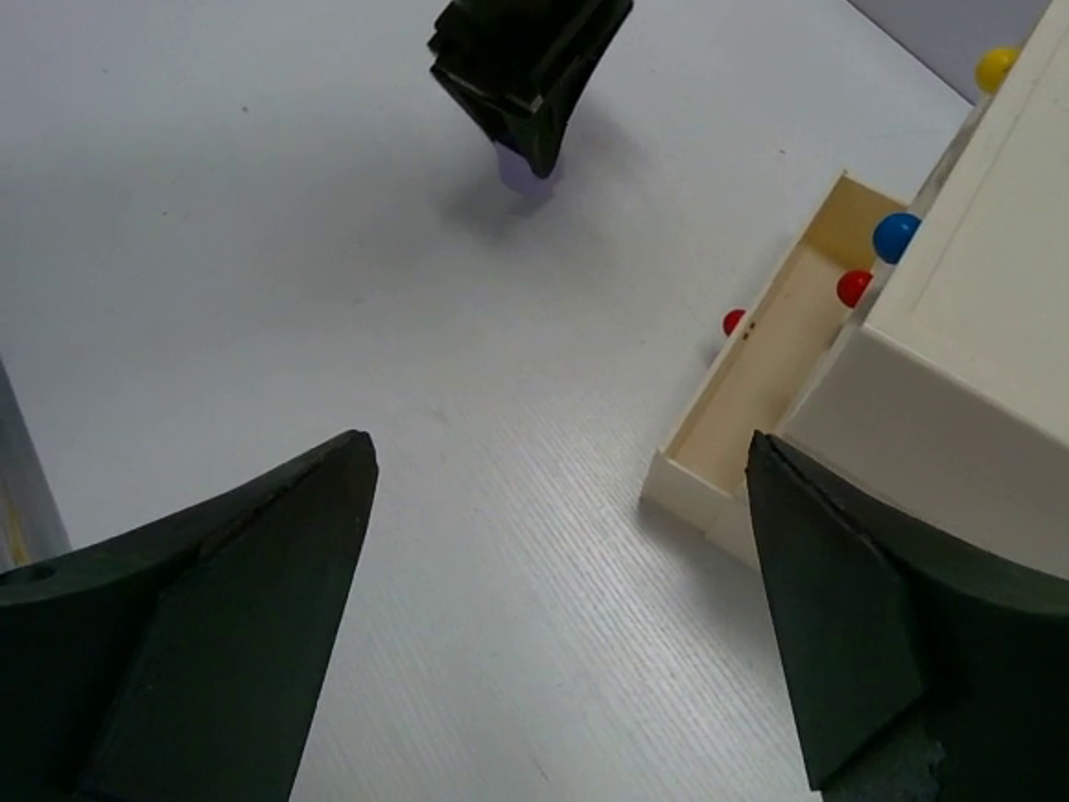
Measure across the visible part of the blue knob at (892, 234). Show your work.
Actual size ≈ 1.7 cm
Edge pixels: (880, 257), (904, 213)
Apparent size = √((904 − 880)² + (257 − 213)²) = 50 px
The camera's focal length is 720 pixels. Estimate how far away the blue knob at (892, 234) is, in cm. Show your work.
Distance = focal length × actual size ÷ apparent size = 720 × 1.7 ÷ 50 = 24.5 cm
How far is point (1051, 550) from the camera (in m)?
0.227
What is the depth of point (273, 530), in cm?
10.5
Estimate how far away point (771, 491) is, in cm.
13.5
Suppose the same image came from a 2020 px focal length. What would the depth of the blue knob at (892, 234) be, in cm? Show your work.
Distance = focal length × actual size ÷ apparent size = 2020 × 1.7 ÷ 50 = 68.7 cm
